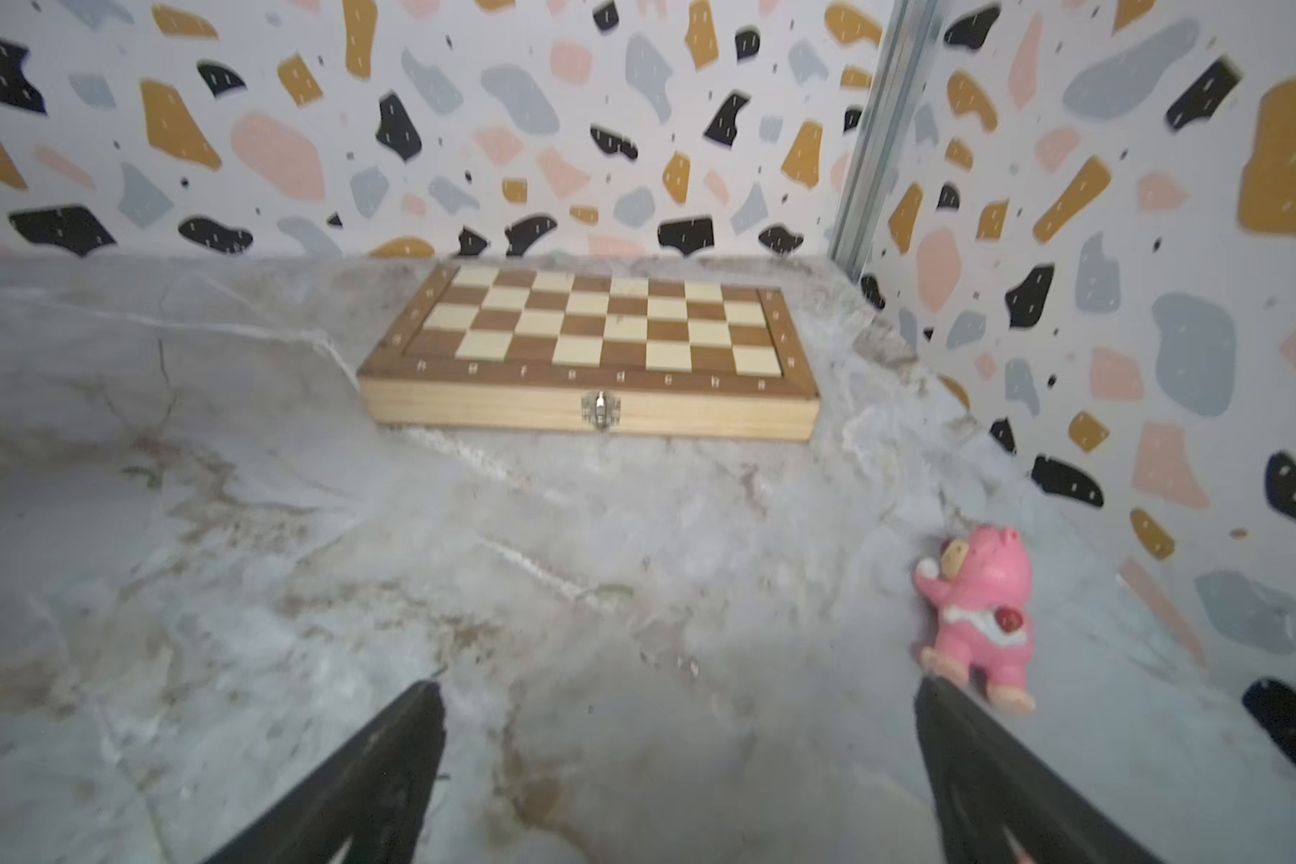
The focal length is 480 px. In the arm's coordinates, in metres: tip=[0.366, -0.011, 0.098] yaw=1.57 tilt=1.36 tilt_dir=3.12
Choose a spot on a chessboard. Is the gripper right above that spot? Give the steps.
Chessboard: pixel (599, 336)
Spot straight below the gripper: (659, 836)
Offset right in the picture: about -0.046 m
Offset up in the picture: about 0.210 m
Picture right, in the arm's axes = (cos(yaw), sin(yaw)) = (cos(1.57), sin(1.57)) = (0.001, 1.000)
Picture up, in the arm's axes = (-sin(yaw), cos(yaw)) = (-1.000, 0.001)
Move = offset right * picture right + offset up * picture up = -0.046 * (0.001, 1.000) + 0.210 * (-1.000, 0.001) = (-0.210, -0.046) m
Target = tip + move = (0.366, -0.011) + (-0.210, -0.046) = (0.156, -0.057) m
Distance to move = sqrt((-0.210)^2 + (-0.046)^2) = 0.215 m
Lined up (within 0.02 m)? 0.215 >= 0.02, so no
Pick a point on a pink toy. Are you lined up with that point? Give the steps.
Pink toy: pixel (981, 613)
Spot straight below the gripper: (659, 836)
Offset right in the picture: about 0.117 m
Offset up in the picture: about 0.060 m
Picture right, in the arm's axes = (cos(yaw), sin(yaw)) = (cos(1.57), sin(1.57)) = (0.001, 1.000)
Picture up, in the arm's axes = (-sin(yaw), cos(yaw)) = (-1.000, 0.001)
Move = offset right * picture right + offset up * picture up = 0.117 * (0.001, 1.000) + 0.060 * (-1.000, 0.001) = (-0.060, 0.117) m
Target = tip + move = (0.366, -0.011) + (-0.060, 0.117) = (0.306, 0.106) m
Distance to move = sqrt((-0.060)^2 + 0.117^2) = 0.131 m
Lined up (within 0.02 m)? 0.131 >= 0.02, so no
